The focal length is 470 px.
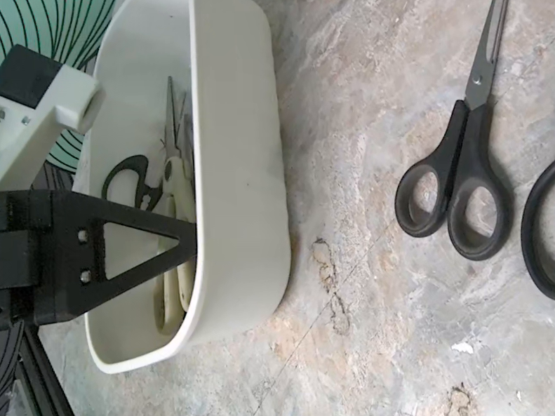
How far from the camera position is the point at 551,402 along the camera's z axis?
6.55 inches

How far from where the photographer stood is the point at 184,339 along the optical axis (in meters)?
0.274

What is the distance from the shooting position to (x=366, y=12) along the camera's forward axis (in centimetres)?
27.4

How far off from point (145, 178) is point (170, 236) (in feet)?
0.334

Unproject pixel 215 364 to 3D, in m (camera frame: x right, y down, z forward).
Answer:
(-0.038, 0.104, 0.377)

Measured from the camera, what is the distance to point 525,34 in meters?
0.186

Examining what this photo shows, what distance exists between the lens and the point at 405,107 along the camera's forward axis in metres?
0.241

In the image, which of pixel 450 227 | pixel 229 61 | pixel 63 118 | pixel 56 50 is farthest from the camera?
pixel 56 50

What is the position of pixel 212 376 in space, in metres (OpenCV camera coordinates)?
(-0.041, 0.113, 0.380)

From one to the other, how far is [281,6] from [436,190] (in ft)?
0.649

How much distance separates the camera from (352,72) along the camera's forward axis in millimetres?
280

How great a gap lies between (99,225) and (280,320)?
4.61 inches

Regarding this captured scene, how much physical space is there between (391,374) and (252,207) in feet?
0.389

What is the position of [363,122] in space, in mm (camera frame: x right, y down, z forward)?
(50, -46, 267)

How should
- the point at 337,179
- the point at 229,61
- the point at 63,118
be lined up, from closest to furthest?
1. the point at 337,179
2. the point at 229,61
3. the point at 63,118

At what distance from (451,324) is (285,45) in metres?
0.217

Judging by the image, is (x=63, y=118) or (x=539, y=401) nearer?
(x=539, y=401)

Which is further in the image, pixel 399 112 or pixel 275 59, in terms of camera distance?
pixel 275 59

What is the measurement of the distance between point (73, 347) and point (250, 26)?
429mm

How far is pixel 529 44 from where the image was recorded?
184 mm

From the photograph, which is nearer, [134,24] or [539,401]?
[539,401]

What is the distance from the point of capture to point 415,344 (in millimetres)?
226

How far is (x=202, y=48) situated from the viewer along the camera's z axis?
29.2 cm
